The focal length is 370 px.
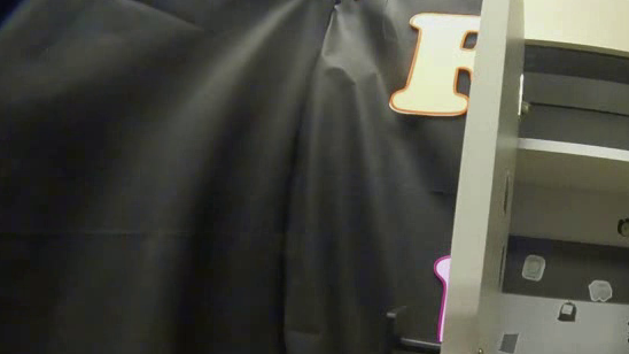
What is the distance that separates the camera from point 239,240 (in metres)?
0.683

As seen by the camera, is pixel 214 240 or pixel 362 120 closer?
pixel 214 240

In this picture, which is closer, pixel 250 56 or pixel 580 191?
pixel 580 191

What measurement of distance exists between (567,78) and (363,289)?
23.92 inches

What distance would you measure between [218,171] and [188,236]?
13.7cm

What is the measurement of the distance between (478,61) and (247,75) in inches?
24.62

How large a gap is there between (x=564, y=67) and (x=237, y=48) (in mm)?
583

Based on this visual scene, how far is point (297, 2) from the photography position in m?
0.835

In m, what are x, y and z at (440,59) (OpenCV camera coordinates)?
(0.262, -0.320, 0.788)

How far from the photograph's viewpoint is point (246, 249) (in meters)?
0.694

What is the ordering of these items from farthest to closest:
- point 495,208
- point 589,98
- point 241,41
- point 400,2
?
point 400,2 → point 241,41 → point 589,98 → point 495,208

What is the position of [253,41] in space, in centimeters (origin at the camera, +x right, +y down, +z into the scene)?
(-15.4, -31.7, 72.9)

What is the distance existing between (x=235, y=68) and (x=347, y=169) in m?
0.343

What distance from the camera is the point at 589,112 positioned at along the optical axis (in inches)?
21.72

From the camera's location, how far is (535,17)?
0.396 metres

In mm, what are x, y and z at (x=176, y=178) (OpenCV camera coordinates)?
(-234, -8, 587)

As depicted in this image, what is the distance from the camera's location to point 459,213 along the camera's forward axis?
0.467 feet

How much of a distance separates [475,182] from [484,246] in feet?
0.102

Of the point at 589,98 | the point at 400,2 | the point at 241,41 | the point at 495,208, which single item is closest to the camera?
the point at 495,208

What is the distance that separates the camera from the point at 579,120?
1.838ft

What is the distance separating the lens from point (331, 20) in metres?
0.953

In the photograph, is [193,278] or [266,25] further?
[266,25]

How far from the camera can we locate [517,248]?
577 mm
